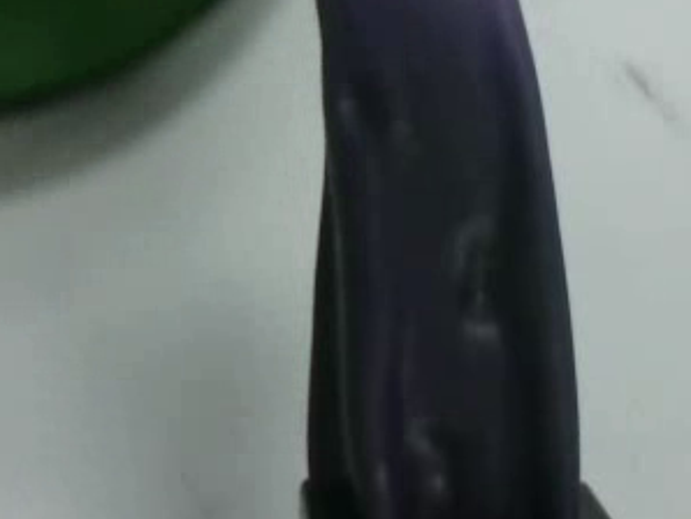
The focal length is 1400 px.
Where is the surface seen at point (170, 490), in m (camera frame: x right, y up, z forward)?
(-0.041, -0.054, 0.323)

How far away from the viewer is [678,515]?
1.056 ft

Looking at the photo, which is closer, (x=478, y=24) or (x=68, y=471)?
(x=478, y=24)

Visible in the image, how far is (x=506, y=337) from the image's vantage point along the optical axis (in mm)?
155

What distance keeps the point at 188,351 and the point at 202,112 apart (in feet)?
0.195

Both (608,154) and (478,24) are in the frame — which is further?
(608,154)

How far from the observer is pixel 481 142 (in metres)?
0.154

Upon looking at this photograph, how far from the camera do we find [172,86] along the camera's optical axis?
0.344 meters

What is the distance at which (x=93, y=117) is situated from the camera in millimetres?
343

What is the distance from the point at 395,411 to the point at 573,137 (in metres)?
0.198

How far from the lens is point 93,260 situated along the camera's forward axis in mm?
335

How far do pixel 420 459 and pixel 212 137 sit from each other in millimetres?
199

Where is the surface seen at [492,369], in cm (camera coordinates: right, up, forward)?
(1.6, -1.2, 15.5)

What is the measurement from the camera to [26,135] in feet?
1.122

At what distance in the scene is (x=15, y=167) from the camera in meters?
0.340

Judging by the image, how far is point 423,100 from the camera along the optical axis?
15.4 cm

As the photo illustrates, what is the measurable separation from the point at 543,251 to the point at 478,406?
1.9cm

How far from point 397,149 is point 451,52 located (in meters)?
0.012

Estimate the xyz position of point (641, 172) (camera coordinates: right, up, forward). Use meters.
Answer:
(0.069, 0.020, 0.339)

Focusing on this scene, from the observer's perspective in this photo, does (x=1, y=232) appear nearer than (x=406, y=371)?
No

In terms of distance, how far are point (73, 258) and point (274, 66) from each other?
0.069 m
